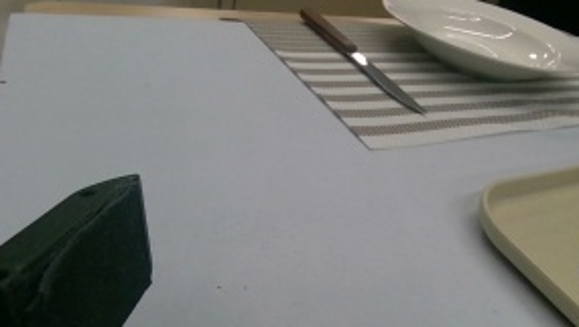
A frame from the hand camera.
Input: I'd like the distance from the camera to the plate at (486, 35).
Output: Estimated at 48.2 cm.
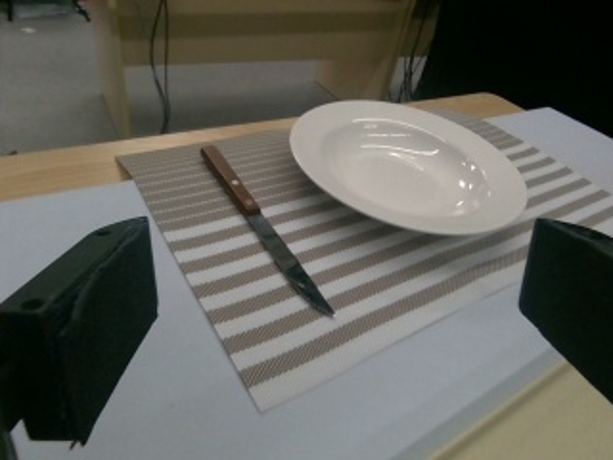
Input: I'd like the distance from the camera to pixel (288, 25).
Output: Estimated at 153.5 cm.
